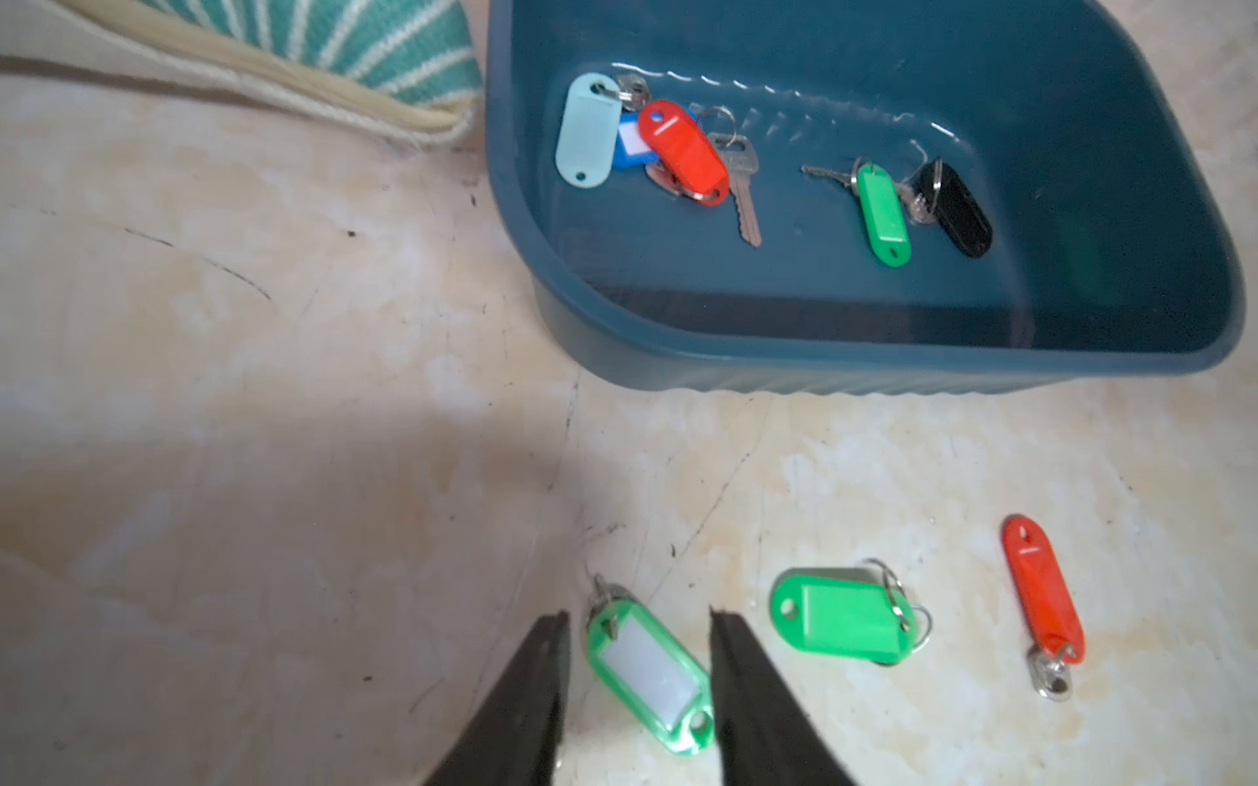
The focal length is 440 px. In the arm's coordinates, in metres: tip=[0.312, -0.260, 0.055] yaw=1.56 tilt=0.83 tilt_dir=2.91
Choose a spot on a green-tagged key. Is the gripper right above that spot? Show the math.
Green-tagged key: pixel (648, 669)
Spot straight below the gripper: (602, 612)
Gap right in the picture ≈ 0.014 m
Gap up in the picture ≈ -0.016 m
Picture right, in the arm's axes = (cos(yaw), sin(yaw)) = (cos(1.56), sin(1.56)) = (0.011, 1.000)
Picture up, in the arm's axes = (-sin(yaw), cos(yaw)) = (-1.000, 0.011)
Move = gap right · picture right + gap up · picture up = 0.014 · (0.011, 1.000) + (-0.016) · (-1.000, 0.011) = (0.016, 0.014) m
Target = tip + move = (0.312, -0.260) + (0.016, 0.014) = (0.328, -0.246) m
Distance to move = √(0.016² + 0.014²) = 0.021 m
Lined up (within 0.02 m)? 0.021 ≥ 0.02, so no
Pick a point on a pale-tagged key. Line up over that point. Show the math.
Pale-tagged key: pixel (740, 159)
Spot straight below the gripper: (602, 612)
Gap right in the picture ≈ 0.056 m
Gap up in the picture ≈ 0.171 m
Picture right, in the arm's axes = (cos(yaw), sin(yaw)) = (cos(1.56), sin(1.56)) = (0.011, 1.000)
Picture up, in the arm's axes = (-sin(yaw), cos(yaw)) = (-1.000, 0.011)
Move = gap right · picture right + gap up · picture up = 0.056 · (0.011, 1.000) + 0.171 · (-1.000, 0.011) = (-0.170, 0.058) m
Target = tip + move = (0.312, -0.260) + (-0.170, 0.058) = (0.142, -0.202) m
Distance to move = √((-0.170)² + 0.058²) = 0.180 m
Lined up already (within 0.02 m)? 0.180 ≥ 0.02, so no
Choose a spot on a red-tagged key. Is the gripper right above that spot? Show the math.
Red-tagged key: pixel (670, 132)
Spot straight below the gripper: (602, 612)
Gap right in the picture ≈ 0.022 m
Gap up in the picture ≈ 0.170 m
Picture right, in the arm's axes = (cos(yaw), sin(yaw)) = (cos(1.56), sin(1.56)) = (0.011, 1.000)
Picture up, in the arm's axes = (-sin(yaw), cos(yaw)) = (-1.000, 0.011)
Move = gap right · picture right + gap up · picture up = 0.022 · (0.011, 1.000) + 0.170 · (-1.000, 0.011) = (-0.170, 0.024) m
Target = tip + move = (0.312, -0.260) + (-0.170, 0.024) = (0.142, -0.236) m
Distance to move = √((-0.170)² + 0.024²) = 0.172 m
Lined up (within 0.02 m)? 0.172 ≥ 0.02, so no
